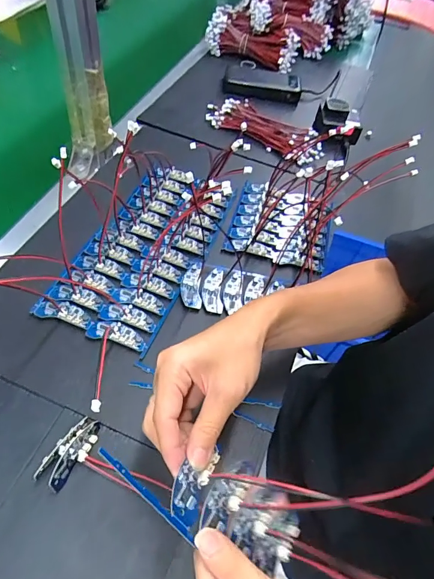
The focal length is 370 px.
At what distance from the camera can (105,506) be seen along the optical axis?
30.2cm

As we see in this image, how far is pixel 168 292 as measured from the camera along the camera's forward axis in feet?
1.46

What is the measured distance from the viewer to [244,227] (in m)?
0.54

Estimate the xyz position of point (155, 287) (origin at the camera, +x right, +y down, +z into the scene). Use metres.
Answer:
(-0.076, -0.001, 0.448)

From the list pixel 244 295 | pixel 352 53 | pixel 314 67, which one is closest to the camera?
pixel 244 295

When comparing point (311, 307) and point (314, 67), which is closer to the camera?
point (311, 307)

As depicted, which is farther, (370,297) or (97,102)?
(97,102)

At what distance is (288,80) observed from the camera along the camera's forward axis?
79.3cm

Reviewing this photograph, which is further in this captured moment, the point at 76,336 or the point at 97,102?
the point at 97,102

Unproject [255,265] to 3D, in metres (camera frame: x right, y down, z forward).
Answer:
(0.050, -0.030, 0.502)

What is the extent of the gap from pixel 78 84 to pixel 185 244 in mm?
245

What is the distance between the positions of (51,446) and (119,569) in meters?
0.12

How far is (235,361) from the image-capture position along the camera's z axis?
272mm

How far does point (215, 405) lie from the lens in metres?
0.27

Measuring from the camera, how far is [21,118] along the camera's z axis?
2.628 ft

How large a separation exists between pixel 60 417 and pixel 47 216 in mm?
284

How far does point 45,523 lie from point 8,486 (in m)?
0.05

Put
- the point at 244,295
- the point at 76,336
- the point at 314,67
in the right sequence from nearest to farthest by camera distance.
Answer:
the point at 76,336
the point at 244,295
the point at 314,67

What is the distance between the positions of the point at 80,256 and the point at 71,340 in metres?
0.12

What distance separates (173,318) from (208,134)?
1.277ft

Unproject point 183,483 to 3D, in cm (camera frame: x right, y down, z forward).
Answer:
(-2.3, 13.4, 24.4)

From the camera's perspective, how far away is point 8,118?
79.0 centimetres

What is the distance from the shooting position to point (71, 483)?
30.7 centimetres
